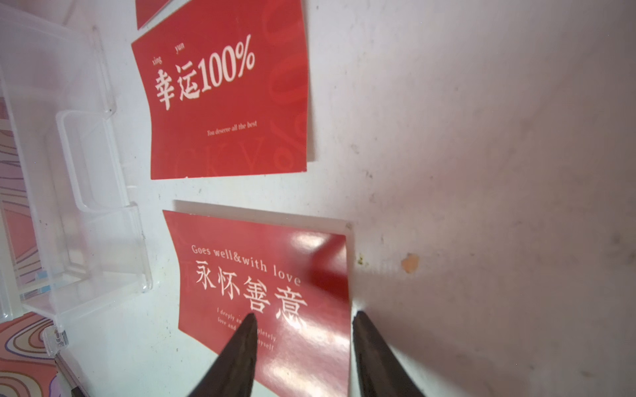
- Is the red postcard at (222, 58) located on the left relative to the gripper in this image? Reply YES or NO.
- YES
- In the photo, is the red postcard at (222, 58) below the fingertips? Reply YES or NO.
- NO
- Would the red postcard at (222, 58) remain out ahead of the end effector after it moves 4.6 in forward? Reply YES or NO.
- NO
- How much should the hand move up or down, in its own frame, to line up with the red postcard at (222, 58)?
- up 3.8 in
